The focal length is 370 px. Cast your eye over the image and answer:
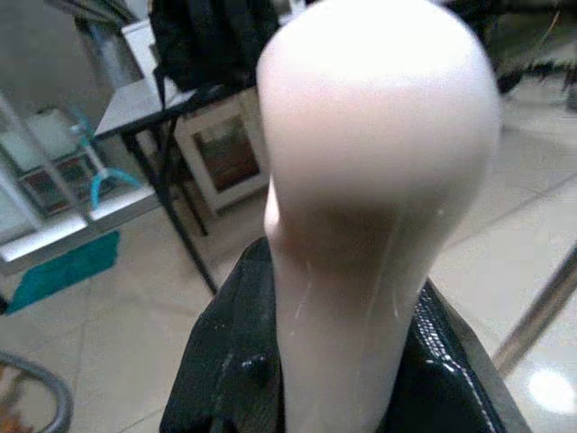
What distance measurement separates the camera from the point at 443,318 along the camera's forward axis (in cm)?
6.3

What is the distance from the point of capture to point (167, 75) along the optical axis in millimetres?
813

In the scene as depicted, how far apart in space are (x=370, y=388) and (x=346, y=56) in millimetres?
50

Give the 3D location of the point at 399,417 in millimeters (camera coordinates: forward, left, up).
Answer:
(60, -18, -32)

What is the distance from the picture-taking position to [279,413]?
5.8 centimetres

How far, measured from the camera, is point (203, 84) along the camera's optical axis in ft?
2.63

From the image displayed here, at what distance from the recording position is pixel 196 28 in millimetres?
704

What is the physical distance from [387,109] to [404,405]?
0.151 feet

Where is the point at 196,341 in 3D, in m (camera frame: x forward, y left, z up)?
(0.064, 0.016, -0.021)

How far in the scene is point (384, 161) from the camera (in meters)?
0.05

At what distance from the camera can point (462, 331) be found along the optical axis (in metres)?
0.06

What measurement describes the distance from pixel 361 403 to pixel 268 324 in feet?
0.06

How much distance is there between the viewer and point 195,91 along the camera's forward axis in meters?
0.81

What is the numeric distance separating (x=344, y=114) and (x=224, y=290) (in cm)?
4.0

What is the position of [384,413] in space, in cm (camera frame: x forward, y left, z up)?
(6.1, -1.6, -3.3)

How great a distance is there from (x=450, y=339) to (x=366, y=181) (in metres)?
0.03

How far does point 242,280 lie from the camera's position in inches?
2.61
